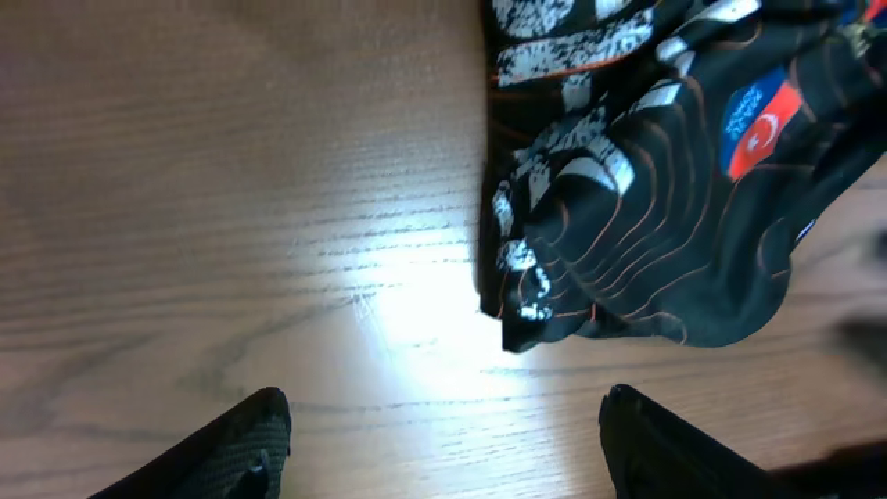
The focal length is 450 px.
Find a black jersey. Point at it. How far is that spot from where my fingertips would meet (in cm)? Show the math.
Where the fingertips would meet: pixel (443, 409), depth ≈ 9.5 cm
Black jersey: pixel (652, 208), depth ≈ 14.4 cm
Forward = object depth − fingertip depth = 14.4 − 9.5 = 4.9 cm
Right of the fingertips ≈ 6.6 cm
Down from the fingertips ≈ -4.7 cm
Total distance = √(forward² + right² + down²) = √(4.9² + 6.6² + (-4.7)²) = 9.5 cm
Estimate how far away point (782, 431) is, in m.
0.30
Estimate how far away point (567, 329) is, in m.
0.19
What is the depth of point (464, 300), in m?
0.22
